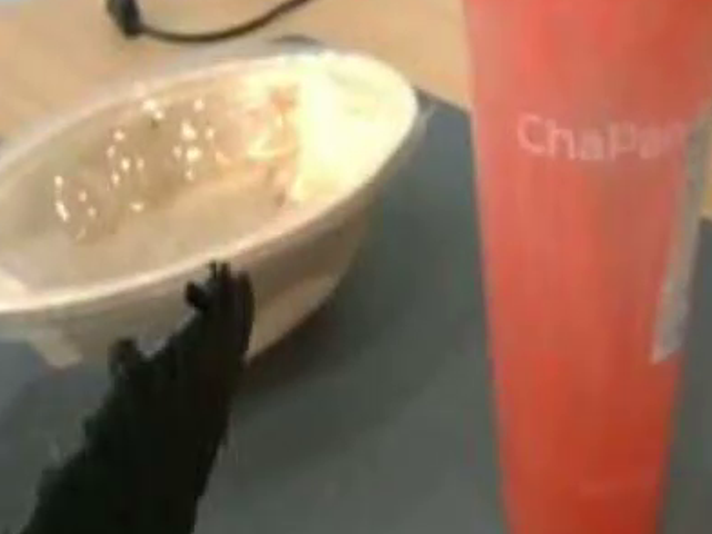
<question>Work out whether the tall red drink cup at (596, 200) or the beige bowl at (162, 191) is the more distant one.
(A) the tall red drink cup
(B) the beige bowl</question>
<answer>B</answer>
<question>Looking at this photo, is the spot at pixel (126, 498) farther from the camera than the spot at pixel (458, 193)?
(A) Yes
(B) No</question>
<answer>B</answer>
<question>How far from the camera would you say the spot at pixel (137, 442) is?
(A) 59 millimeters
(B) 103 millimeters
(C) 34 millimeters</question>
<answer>B</answer>
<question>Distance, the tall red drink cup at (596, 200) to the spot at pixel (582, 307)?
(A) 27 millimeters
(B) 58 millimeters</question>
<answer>A</answer>
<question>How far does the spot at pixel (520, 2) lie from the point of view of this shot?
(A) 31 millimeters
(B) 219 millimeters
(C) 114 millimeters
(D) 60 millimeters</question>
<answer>B</answer>
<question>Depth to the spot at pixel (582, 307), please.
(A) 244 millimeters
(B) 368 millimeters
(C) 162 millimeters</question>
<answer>A</answer>
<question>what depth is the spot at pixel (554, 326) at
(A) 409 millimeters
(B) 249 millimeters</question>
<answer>B</answer>
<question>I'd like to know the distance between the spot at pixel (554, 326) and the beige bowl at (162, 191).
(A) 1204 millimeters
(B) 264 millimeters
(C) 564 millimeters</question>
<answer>B</answer>
